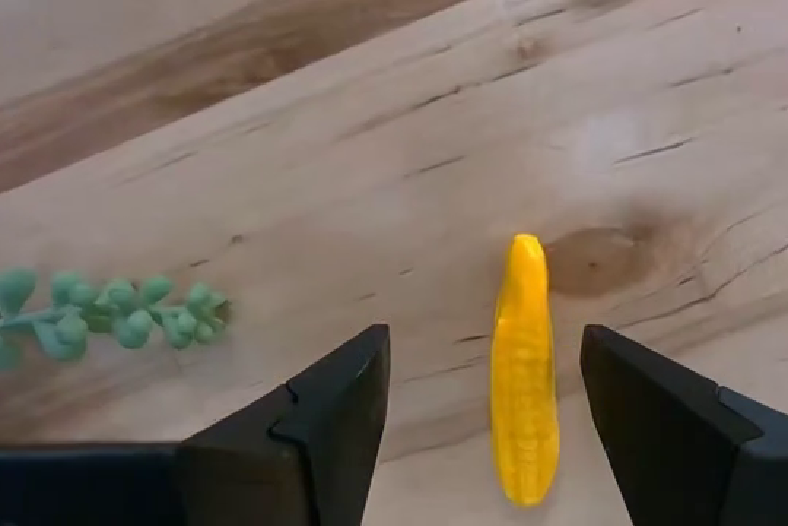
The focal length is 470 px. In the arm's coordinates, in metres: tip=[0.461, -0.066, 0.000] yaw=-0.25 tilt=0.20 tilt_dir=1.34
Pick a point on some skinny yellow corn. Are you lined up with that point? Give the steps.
Skinny yellow corn: pixel (526, 428)
Spot straight below the gripper: (496, 348)
Gap right in the picture ≈ 0.007 m
Gap up in the picture ≈ -0.019 m
Picture right, in the arm's axes = (cos(yaw), sin(yaw)) = (cos(-0.25), sin(-0.25)) = (0.969, -0.247)
Picture up, in the arm's axes = (-sin(yaw), cos(yaw)) = (0.247, 0.969)
Move = gap right * picture right + gap up * picture up = 0.007 * (0.969, -0.247) + (-0.019) * (0.247, 0.969) = (0.002, -0.020) m
New position = tip + move = (0.461, -0.066) + (0.002, -0.020) = (0.463, -0.086) m
Length of the move = sqrt(0.002^2 + (-0.020)^2) = 0.02010 m
Lined up (within 0.02 m)? 0.02010 >= 0.02, so no
